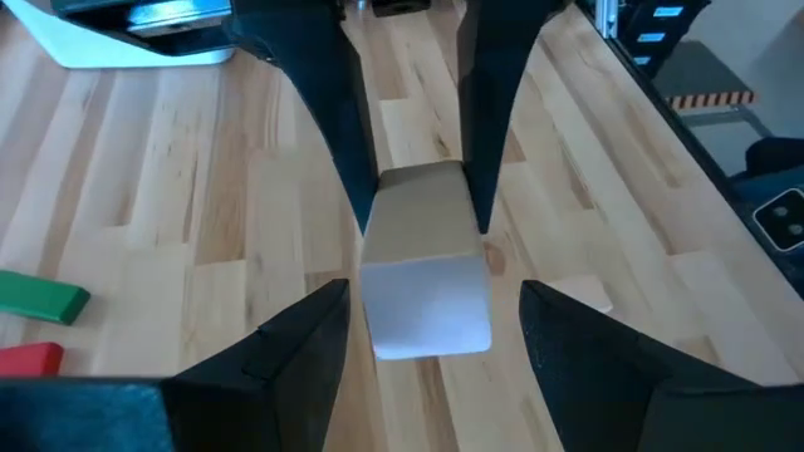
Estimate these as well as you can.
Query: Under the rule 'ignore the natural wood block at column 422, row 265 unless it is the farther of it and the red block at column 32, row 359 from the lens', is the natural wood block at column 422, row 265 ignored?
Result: Yes.
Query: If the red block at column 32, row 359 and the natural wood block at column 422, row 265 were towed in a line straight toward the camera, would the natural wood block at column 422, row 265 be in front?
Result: Yes.
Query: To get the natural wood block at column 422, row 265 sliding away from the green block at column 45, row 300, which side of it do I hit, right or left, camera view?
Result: Left.
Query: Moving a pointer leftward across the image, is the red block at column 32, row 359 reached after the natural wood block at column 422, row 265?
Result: Yes.
